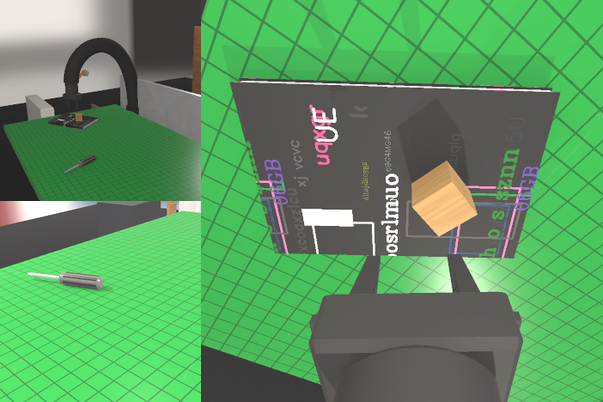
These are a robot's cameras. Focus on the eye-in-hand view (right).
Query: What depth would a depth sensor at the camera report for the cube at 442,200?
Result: approx. 0.20 metres
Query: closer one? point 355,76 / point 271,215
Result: point 355,76
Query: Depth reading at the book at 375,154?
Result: approx. 0.21 metres
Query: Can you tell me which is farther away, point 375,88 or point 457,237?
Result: point 457,237
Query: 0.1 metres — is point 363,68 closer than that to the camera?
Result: nope
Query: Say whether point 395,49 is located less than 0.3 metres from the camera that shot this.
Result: yep
